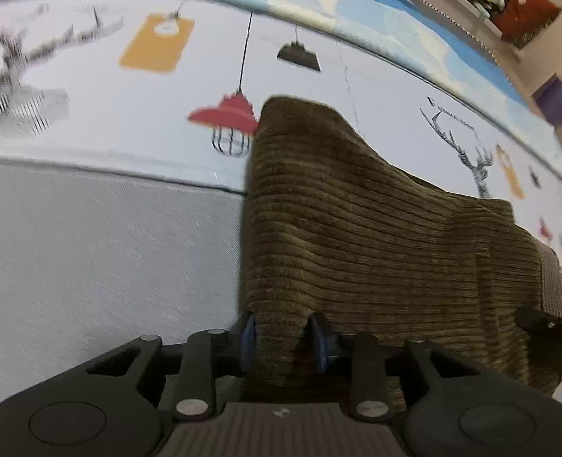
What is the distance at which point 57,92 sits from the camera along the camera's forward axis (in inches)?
8.31

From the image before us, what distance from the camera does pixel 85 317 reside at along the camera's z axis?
0.158 meters

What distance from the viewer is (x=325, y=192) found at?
0.183 metres

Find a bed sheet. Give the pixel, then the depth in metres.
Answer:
[86,257], 0.173 metres

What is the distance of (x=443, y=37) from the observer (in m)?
0.717

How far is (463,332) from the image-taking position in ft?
0.626

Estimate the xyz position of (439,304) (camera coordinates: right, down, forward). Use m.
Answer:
(0.113, 0.053, 0.193)

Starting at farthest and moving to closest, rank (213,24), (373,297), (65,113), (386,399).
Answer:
(213,24) > (65,113) > (373,297) > (386,399)

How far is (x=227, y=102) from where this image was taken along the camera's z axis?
0.275m

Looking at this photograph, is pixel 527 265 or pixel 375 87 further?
pixel 375 87

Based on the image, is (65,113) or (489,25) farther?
(489,25)

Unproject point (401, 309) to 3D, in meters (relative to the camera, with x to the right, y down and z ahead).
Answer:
(0.079, 0.052, 0.184)

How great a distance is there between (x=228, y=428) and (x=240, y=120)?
0.262m

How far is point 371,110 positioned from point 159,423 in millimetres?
390

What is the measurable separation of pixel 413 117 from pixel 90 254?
42.9 centimetres

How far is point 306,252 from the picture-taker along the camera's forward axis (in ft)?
0.568

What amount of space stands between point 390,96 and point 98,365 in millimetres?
456

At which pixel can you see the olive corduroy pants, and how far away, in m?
(375, 232), 0.193 m

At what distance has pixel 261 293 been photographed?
0.163 m
